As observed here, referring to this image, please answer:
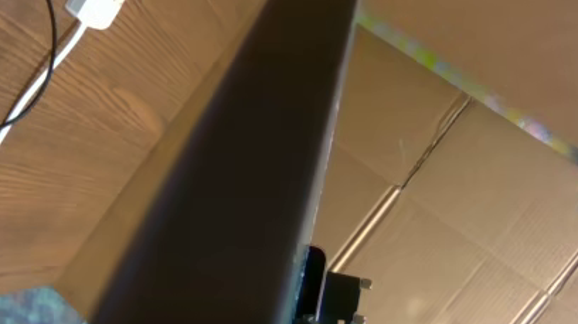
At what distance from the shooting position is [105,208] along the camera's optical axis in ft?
2.955

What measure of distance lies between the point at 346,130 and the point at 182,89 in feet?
1.068

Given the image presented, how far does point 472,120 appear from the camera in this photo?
911 mm

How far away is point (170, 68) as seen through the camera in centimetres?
78.6

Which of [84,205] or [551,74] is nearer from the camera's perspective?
[551,74]

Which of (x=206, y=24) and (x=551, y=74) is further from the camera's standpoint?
(x=206, y=24)

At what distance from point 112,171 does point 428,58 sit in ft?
2.054

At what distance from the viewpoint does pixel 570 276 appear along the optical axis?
0.869 m

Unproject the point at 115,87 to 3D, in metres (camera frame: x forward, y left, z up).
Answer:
(0.683, 0.265, 0.115)

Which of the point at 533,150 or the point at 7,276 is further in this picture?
the point at 533,150

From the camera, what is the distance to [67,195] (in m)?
0.744

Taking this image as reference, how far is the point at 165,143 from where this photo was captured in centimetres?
91.6

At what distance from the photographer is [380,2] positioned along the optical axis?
2.598 feet

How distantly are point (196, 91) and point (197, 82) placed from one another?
0.019 metres

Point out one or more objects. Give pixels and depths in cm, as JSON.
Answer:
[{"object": "table stand cardboard boxes", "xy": [462, 211], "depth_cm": 89.0}]

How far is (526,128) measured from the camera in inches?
35.53

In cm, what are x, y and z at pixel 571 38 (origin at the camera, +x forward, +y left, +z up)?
(58.5, -32.9, 14.4)

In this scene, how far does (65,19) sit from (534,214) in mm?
838
